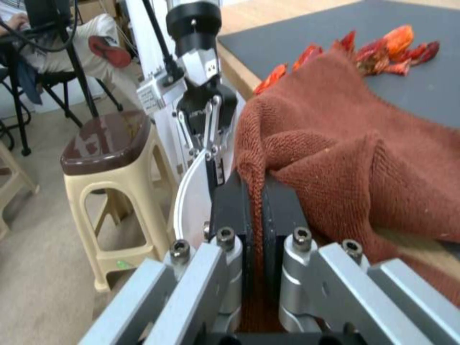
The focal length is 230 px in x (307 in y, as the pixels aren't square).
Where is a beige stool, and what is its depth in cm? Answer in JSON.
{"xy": [109, 156], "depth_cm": 79.3}
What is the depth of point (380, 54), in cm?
27.3
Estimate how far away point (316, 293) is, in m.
0.080
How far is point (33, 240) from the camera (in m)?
1.231
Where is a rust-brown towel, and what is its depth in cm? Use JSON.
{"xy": [368, 166], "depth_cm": 11.1}
